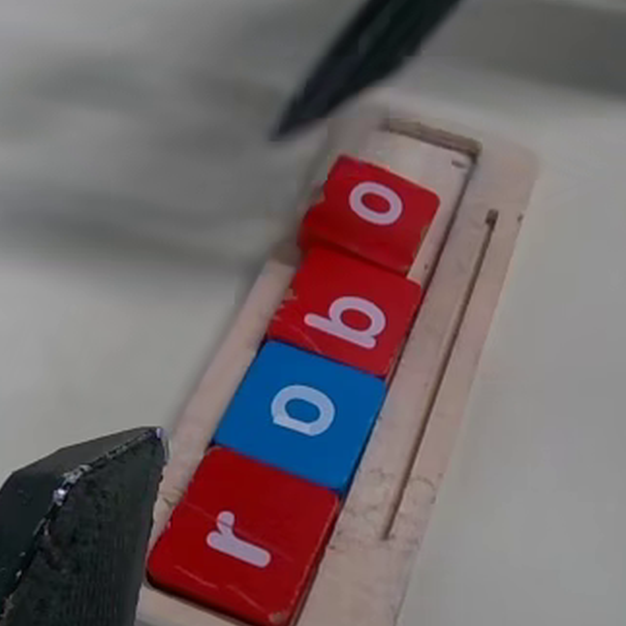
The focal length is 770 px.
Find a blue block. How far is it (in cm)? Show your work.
Pixel: (301, 415)
Edge pixels: (238, 387), (368, 439)
Size in pixels = √((368 - 238)² + (439 - 387)²) = 140 px
Actual size ≈ 3.1 cm
Distance = focal length · actual size / size in pixels = 770 · 3.1 / 140 = 17.1 cm
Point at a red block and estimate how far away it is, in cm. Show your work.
Pixel: (239, 547)
Edge pixels: (173, 510), (315, 567)
Size in pixels = √((315 - 173)² + (567 - 510)²) = 153 px
Actual size ≈ 3.0 cm
Distance = focal length · actual size / size in pixels = 770 · 3.0 / 153 = 15.1 cm
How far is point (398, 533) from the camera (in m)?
0.157
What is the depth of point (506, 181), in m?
0.214
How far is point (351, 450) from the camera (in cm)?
16.2
